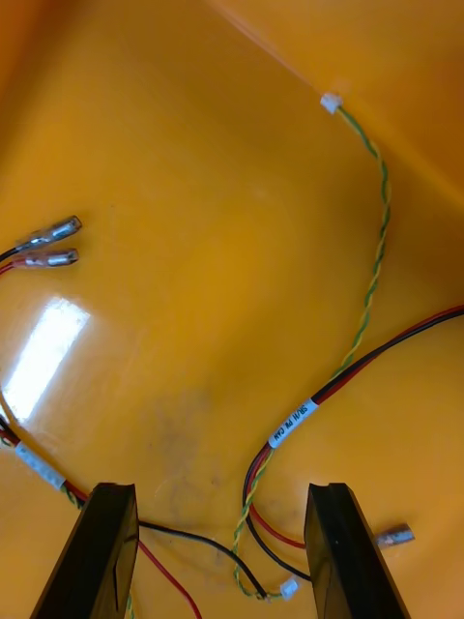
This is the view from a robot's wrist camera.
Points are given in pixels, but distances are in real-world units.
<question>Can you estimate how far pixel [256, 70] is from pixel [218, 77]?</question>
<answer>0.012 m.</answer>
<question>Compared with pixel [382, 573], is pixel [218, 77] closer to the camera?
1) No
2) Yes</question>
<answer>1</answer>
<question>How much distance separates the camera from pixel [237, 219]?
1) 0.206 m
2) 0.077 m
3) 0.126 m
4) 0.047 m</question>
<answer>3</answer>
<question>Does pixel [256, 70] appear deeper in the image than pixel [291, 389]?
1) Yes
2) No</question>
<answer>2</answer>
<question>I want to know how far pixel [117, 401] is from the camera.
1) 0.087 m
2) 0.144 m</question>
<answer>2</answer>
